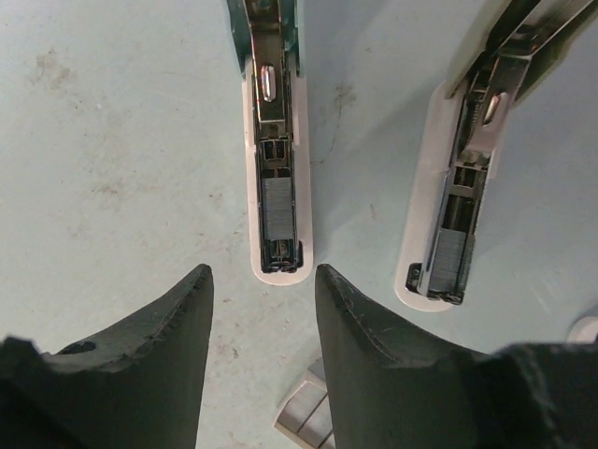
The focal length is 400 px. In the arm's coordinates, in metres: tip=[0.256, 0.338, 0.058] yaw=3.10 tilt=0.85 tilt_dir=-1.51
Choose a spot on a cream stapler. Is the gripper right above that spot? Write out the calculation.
Cream stapler: at (462, 168)
Where the gripper would land: (269, 265)
Error right in the picture ≈ 0.078 m
Error up in the picture ≈ 0.039 m
Picture right, in the arm's axes = (cos(yaw), sin(yaw)) = (cos(3.10), sin(3.10)) = (-0.999, 0.042)
Picture up, in the arm's axes = (-sin(yaw), cos(yaw)) = (-0.042, -0.999)
Move = error right × picture right + error up × picture up = 0.078 × (-0.999, 0.042) + 0.039 × (-0.042, -0.999) = (-0.080, -0.036) m
Target = tip + move = (0.256, 0.338) + (-0.080, -0.036) = (0.176, 0.302) m
Distance to move = √((-0.080)² + (-0.036)²) = 0.088 m
Lined up (within 0.02 m)? 0.088 ≥ 0.02, so no
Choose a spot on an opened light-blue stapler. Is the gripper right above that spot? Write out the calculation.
Opened light-blue stapler: at (277, 140)
Where the gripper would land: (269, 265)
Error right in the picture ≈ 0.004 m
Error up in the picture ≈ 0.052 m
Picture right, in the arm's axes = (cos(yaw), sin(yaw)) = (cos(3.10), sin(3.10)) = (-0.999, 0.042)
Picture up, in the arm's axes = (-sin(yaw), cos(yaw)) = (-0.042, -0.999)
Move = error right × picture right + error up × picture up = 0.004 × (-0.999, 0.042) + 0.052 × (-0.042, -0.999) = (-0.006, -0.052) m
Target = tip + move = (0.256, 0.338) + (-0.006, -0.052) = (0.250, 0.286) m
Distance to move = √((-0.006)² + (-0.052)²) = 0.052 m
Lined up (within 0.02 m)? 0.052 ≥ 0.02, so no
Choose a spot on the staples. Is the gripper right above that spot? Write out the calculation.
Staples: at (304, 415)
Where the gripper would land: (269, 265)
Error right in the picture ≈ 0.014 m
Error up in the picture ≈ -0.077 m
Picture right, in the arm's axes = (cos(yaw), sin(yaw)) = (cos(3.10), sin(3.10)) = (-0.999, 0.042)
Picture up, in the arm's axes = (-sin(yaw), cos(yaw)) = (-0.042, -0.999)
Move = error right × picture right + error up × picture up = 0.014 × (-0.999, 0.042) + (-0.077) × (-0.042, -0.999) = (-0.011, 0.078) m
Target = tip + move = (0.256, 0.338) + (-0.011, 0.078) = (0.245, 0.416) m
Distance to move = √((-0.011)² + 0.078²) = 0.079 m
Lined up (within 0.02 m)? 0.079 ≥ 0.02, so no
